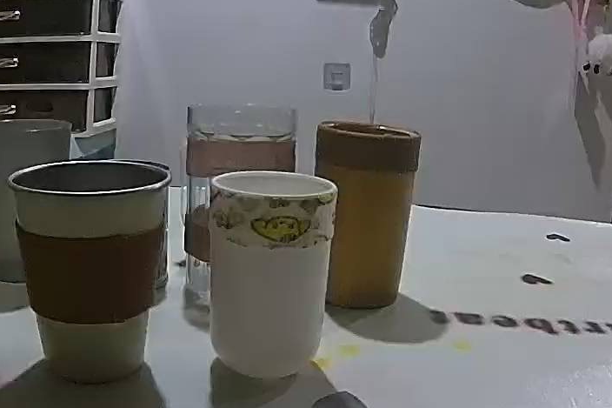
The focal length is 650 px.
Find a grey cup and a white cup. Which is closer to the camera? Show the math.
Grey cup: at (13, 144), depth ≈ 43.3 cm
White cup: at (269, 219), depth ≈ 31.2 cm
Comparison: 31.2 < 43.3
Closer to the camera: white cup
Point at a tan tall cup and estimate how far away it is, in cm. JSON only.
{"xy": [371, 160], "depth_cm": 42.0}
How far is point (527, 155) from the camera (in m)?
1.31
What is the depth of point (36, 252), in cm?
30.3
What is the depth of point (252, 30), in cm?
130.1
